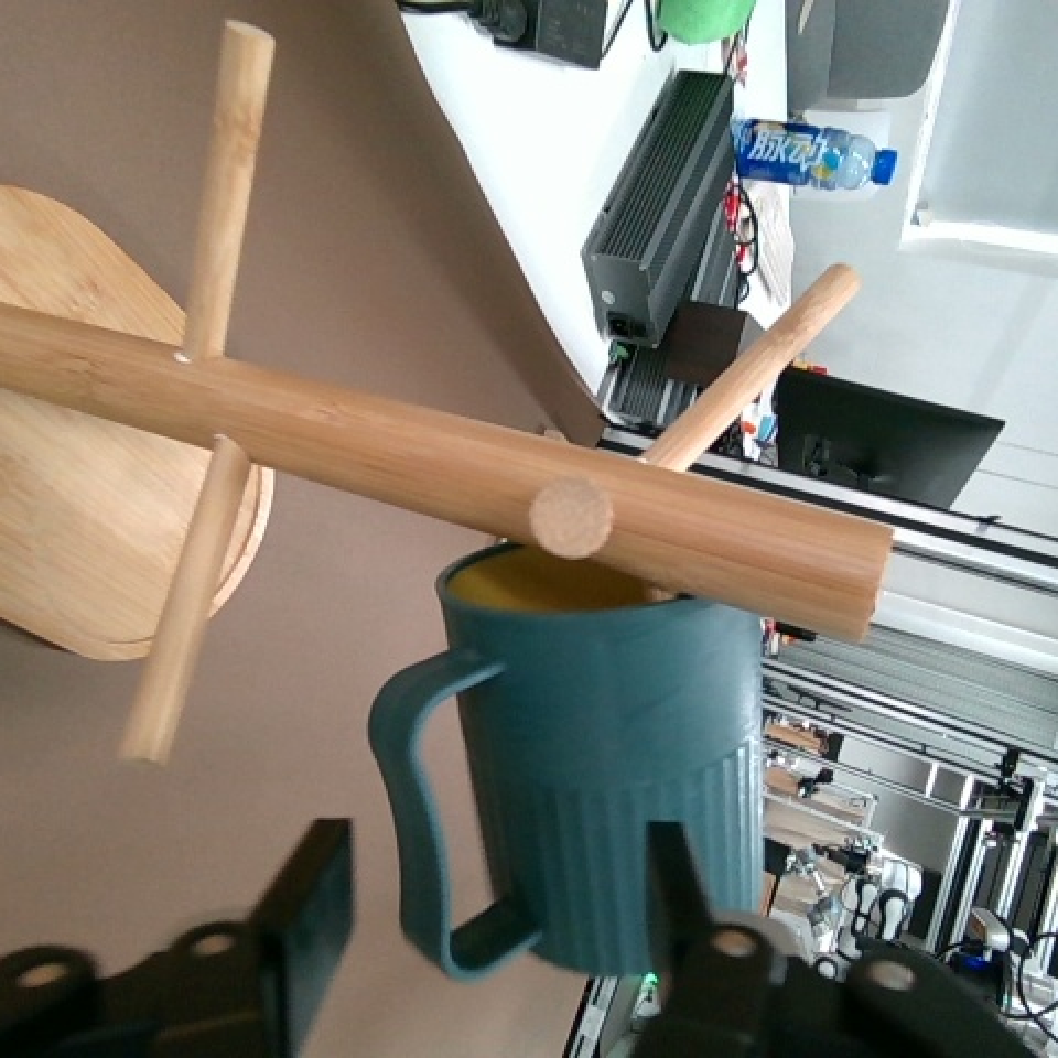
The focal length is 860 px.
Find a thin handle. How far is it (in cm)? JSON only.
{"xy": [166, 673], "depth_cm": 18.1}
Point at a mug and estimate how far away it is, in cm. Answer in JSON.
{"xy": [607, 704], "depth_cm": 18.0}
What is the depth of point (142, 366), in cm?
21.7
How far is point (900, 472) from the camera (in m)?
1.375
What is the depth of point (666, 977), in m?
0.129
